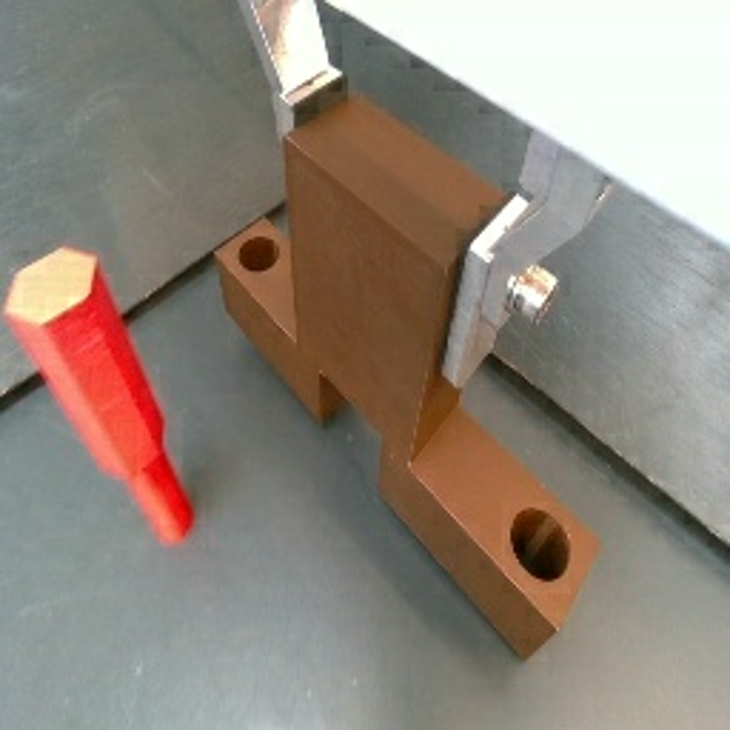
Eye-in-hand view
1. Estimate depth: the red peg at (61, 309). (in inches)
4.3
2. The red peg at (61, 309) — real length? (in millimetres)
99
